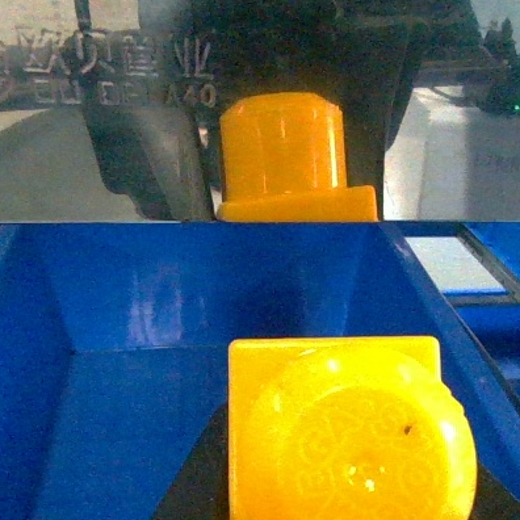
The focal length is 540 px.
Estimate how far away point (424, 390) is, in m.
0.065
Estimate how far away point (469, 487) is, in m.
0.063
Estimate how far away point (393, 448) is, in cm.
6.1
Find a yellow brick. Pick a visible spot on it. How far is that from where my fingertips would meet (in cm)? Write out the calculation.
Where the fingertips would meet: at (321, 427), depth ≈ 10.0 cm
Yellow brick: at (344, 485), depth ≈ 6.3 cm
Ahead = object depth − fingertip depth = 6.3 − 10.0 = -3.7 cm
Right of the fingertips ≈ 0.0 cm
Down from the fingertips ≈ -0.1 cm
Total distance = √(ahead² + right² + down²) = √((-3.7)² + 0.0² + (-0.1)²) = 3.7 cm
